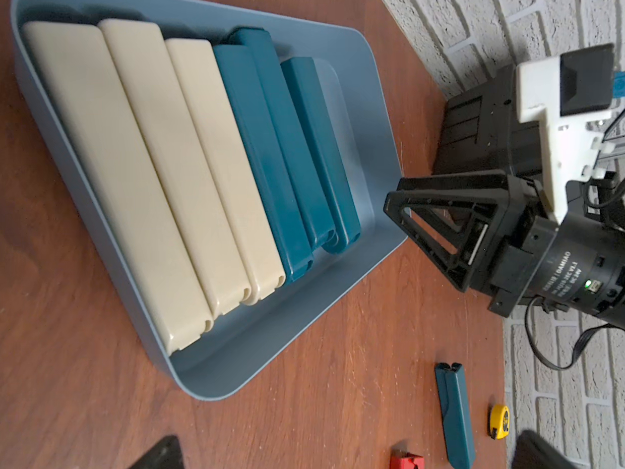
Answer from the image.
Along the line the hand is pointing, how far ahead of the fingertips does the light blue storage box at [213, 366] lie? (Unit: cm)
Approximately 8.5cm.
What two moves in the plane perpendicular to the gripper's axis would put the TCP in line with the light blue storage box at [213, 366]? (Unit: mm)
The gripper should go 81mm to the left and 57mm down.
